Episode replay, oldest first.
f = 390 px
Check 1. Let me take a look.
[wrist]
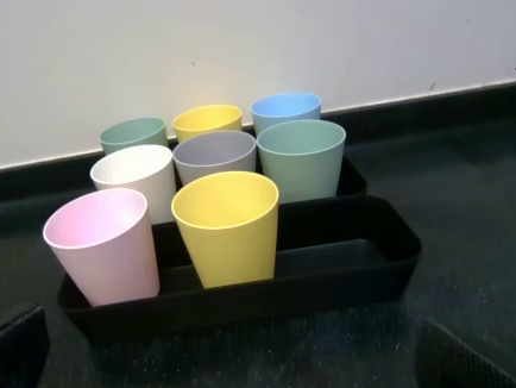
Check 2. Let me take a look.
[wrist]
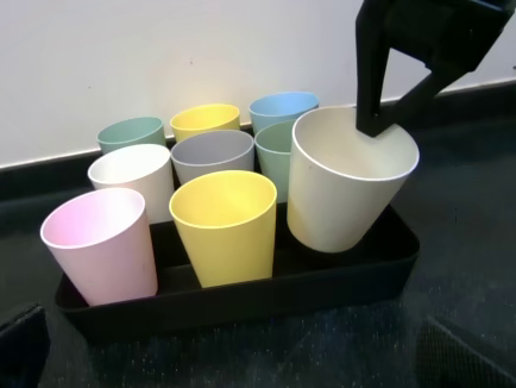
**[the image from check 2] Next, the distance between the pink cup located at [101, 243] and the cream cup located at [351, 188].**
16.2cm

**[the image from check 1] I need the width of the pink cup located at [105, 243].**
6.9cm

